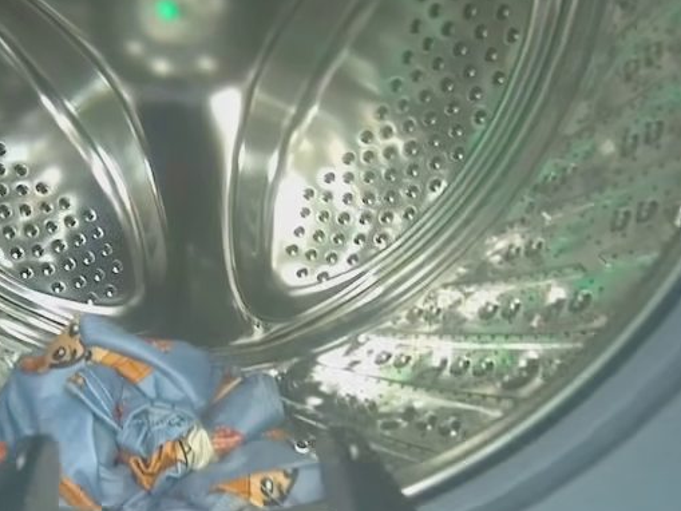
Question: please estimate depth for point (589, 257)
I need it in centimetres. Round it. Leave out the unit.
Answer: 41

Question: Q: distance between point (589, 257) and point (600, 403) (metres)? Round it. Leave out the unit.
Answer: 0.21

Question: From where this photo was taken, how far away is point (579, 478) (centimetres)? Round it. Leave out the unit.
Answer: 20

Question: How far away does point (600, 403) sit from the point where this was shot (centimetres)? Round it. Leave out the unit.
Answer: 22

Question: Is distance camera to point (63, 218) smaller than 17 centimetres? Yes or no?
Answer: No.

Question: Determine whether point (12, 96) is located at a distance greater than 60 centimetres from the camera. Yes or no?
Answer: No.

